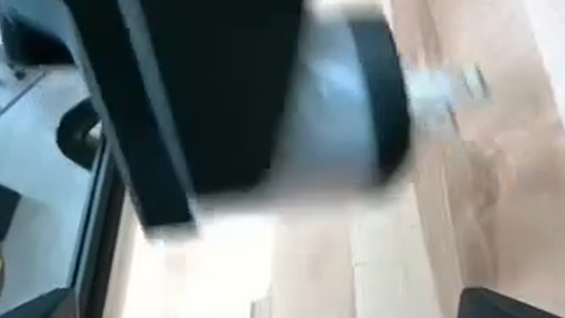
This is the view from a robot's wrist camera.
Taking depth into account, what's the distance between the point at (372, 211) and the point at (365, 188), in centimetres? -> 16.1 centimetres
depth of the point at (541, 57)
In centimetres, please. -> 23.2 centimetres
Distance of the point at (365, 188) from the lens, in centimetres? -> 8.9 centimetres
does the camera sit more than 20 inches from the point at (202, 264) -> no
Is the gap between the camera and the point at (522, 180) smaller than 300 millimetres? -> yes
